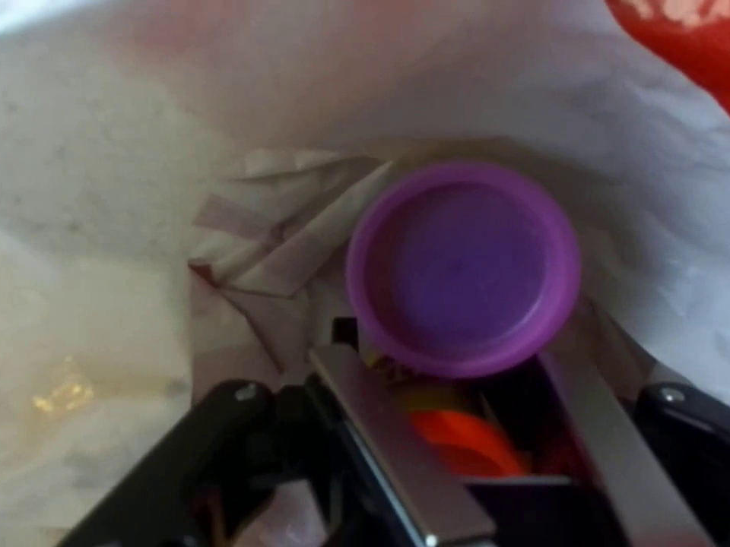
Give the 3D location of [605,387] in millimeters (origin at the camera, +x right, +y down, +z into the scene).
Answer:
(50, 24, 120)

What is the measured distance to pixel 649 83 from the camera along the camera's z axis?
112 millimetres

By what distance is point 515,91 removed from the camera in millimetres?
127

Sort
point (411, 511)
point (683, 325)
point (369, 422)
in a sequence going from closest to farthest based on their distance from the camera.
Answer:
point (411, 511) → point (369, 422) → point (683, 325)

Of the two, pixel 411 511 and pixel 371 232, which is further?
pixel 371 232

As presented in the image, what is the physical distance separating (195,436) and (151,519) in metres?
0.022

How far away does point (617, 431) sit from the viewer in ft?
0.334

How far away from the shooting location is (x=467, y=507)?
0.075 metres

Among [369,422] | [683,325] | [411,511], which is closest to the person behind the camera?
[411,511]

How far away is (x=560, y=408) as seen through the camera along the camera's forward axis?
0.388 feet

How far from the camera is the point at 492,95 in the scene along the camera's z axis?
5.08 inches

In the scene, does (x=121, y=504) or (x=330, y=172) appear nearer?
(x=121, y=504)

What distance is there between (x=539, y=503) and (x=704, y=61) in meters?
0.080

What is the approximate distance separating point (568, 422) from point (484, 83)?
74 millimetres

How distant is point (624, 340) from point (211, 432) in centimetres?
11.0

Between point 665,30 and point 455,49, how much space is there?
0.038 metres

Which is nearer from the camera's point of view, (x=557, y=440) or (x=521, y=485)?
(x=521, y=485)

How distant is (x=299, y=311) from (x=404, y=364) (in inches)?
2.02

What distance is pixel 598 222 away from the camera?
14.2 cm

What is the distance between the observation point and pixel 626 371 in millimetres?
155

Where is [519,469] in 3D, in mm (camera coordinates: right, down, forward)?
(29, 38, 110)

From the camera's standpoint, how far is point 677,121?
0.374 ft

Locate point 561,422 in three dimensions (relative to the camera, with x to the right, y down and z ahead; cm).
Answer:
(3.9, 3.0, 11.5)
